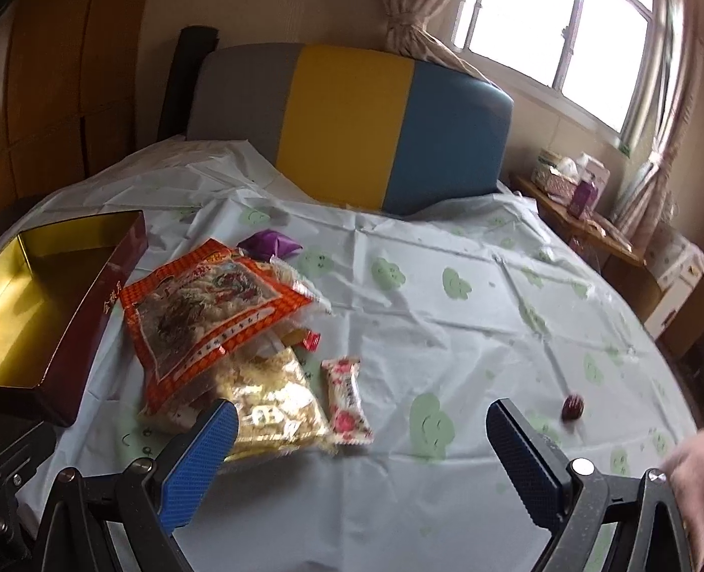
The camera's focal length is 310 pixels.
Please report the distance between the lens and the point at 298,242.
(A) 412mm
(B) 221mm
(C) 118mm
A

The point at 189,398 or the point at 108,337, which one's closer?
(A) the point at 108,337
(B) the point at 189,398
B

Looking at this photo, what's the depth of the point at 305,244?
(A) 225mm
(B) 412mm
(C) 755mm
B

